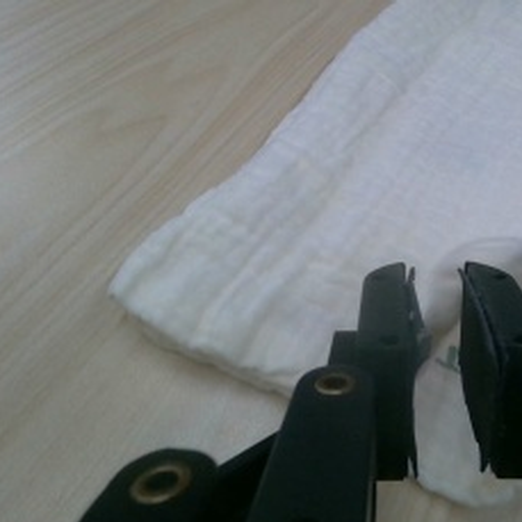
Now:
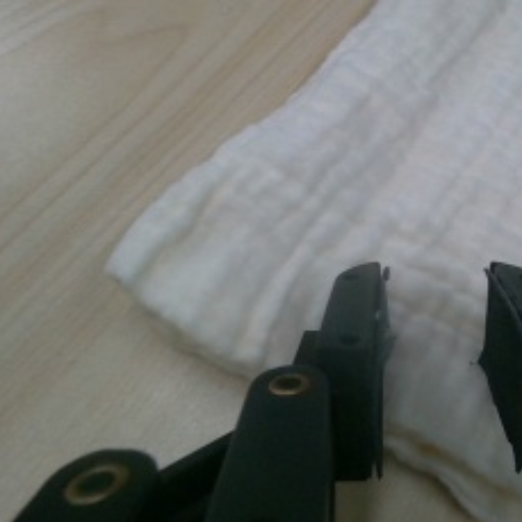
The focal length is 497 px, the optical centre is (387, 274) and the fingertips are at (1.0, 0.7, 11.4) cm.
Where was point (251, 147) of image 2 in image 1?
[210, 202]
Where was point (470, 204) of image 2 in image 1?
[374, 235]
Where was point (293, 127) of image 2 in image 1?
[240, 187]
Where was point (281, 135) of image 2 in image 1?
[231, 193]
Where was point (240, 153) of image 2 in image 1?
[201, 207]
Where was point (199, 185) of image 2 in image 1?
[171, 230]
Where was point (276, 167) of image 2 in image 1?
[226, 215]
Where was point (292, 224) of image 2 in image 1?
[238, 253]
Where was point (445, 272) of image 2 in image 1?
[353, 284]
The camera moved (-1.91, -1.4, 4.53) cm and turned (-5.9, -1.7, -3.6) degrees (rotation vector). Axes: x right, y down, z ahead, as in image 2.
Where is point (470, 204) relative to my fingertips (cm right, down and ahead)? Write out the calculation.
Match in image 1: (374, 235)
Lens distortion: small
Without the rotation = (374, 235) rotated by (5.9, 1.7, 3.6) degrees = (393, 183)
Parallax in x = 393 - 470 = -77 px
Pixels from centre = 393 - 387 = 6 px
Depth = (focal length * move right - pixels from centre * move ahead) / parallax = (497 * (-1.91) - 6 * 4.53) / (-77) = (-949.27 - 27.18) / (-77) = -976.45 / (-77) = 12.7 cm
Right of the camera = (x - centre x) * depth / focal length = (470 - 387) * 12.7 / 497 = 2.1 cm
Down from the camera = (y - centre y) * depth / focal length = (204 - 274) * 12.7 / 497 = -1.8 cm
Offset = (right, down, depth) - fingertips = (2.1, -1.8, 12.7) - (1.0, 0.7, 11.4) = (1.1, -2.5, 1.3) cm
Is that point where the fingertips would close? no
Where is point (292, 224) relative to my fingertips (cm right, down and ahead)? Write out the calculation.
Match in image 1: (238, 253)
Lens distortion: small
Without the rotation = (238, 253) rotated by (5.9, 1.7, 3.6) degrees = (256, 193)
Parallax in x = 256 - 292 = -36 px
Pixels from centre = 256 - 387 = -131 px
Depth = (focal length * move right - pixels from centre * move ahead) / parallax = (497 * (-1.91) - (-131) * 4.53) / (-36) = (-949.27 - (-593.43)) / (-36) = -355.84 / (-36) = 9.9 cm
Right of the camera = (x - centre x) * depth / focal length = (292 - 387) * 9.9 / 497 = -1.9 cm
Down from the camera = (y - centre y) * depth / focal length = (224 - 274) * 9.9 / 497 = -1.0 cm
Offset = (right, down, depth) - fingertips = (-1.9, -1.0, 9.9) - (1.0, 0.7, 11.4) = (-2.9, -1.7, -1.5) cm
Is that point where the fingertips would close? no
